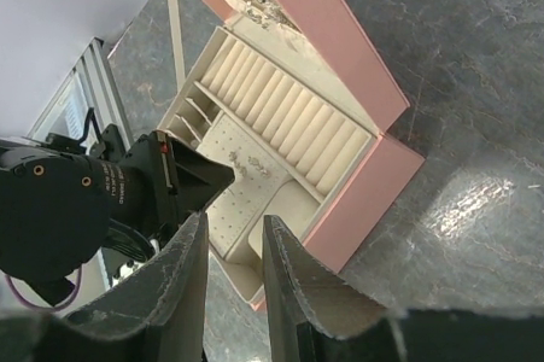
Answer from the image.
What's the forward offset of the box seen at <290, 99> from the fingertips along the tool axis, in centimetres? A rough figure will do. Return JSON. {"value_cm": 23}
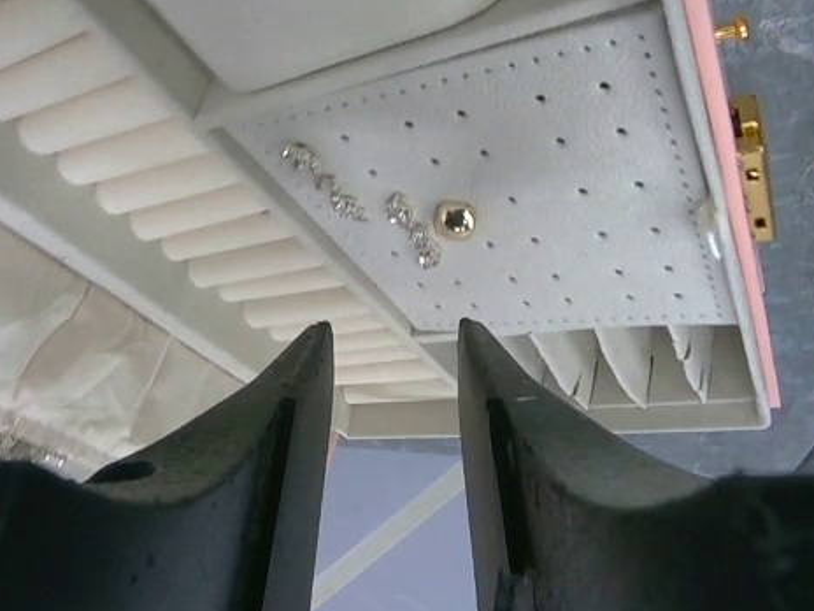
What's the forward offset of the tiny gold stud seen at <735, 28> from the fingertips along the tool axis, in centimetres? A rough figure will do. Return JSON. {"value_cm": 7}
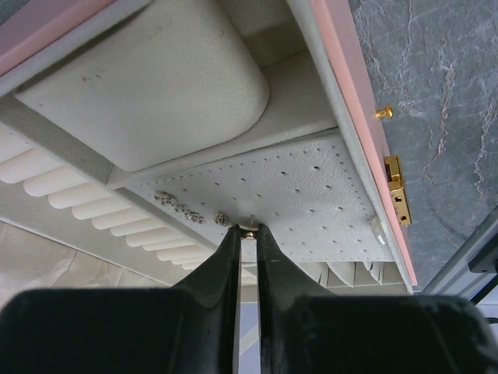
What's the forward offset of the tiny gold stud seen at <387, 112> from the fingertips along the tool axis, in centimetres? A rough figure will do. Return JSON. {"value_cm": 4}
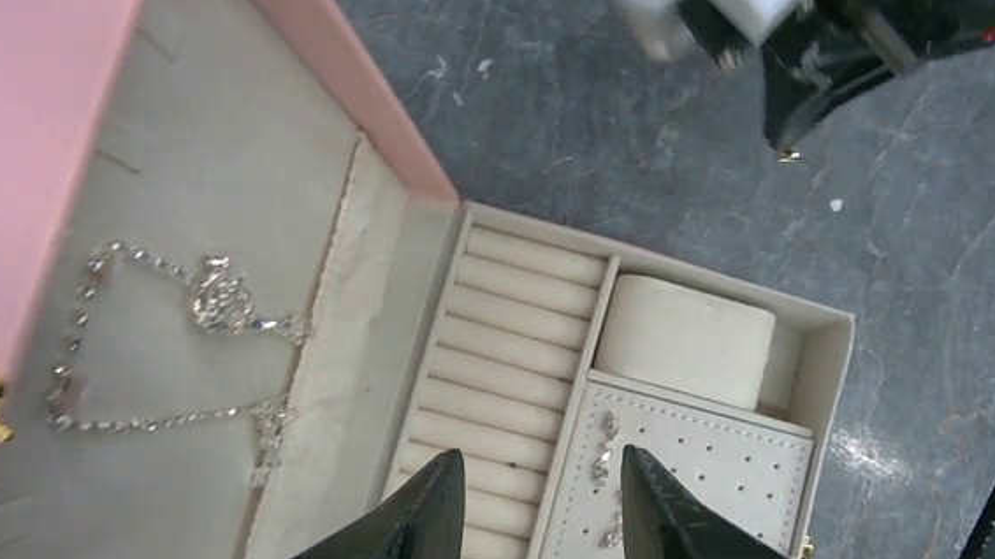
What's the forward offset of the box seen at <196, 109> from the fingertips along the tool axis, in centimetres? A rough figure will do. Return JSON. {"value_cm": 6}
